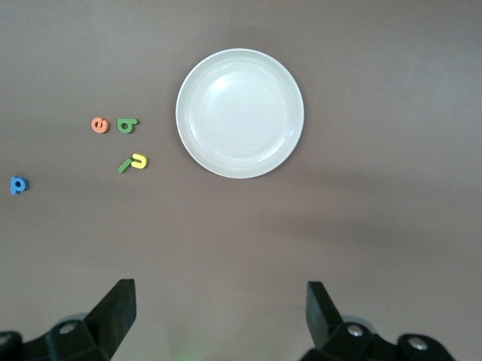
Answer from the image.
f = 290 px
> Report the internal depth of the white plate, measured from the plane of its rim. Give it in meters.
0.022 m
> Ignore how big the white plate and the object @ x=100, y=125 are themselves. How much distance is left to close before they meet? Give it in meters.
0.119 m
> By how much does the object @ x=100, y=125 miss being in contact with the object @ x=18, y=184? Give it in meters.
0.164 m
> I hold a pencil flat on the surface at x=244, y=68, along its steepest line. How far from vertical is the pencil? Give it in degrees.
73 degrees
